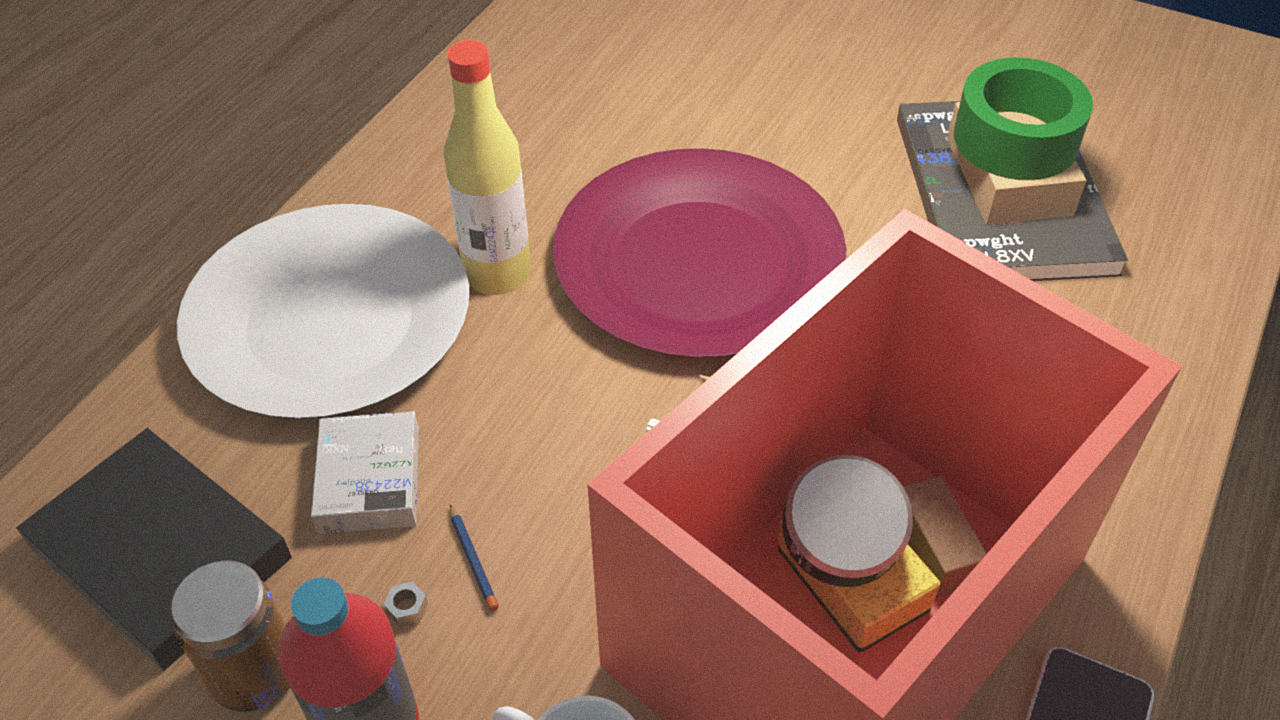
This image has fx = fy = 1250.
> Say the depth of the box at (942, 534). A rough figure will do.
Around 879 millimeters.
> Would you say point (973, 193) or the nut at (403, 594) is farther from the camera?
Point (973, 193).
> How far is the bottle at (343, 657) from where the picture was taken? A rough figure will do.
Around 719 millimeters.
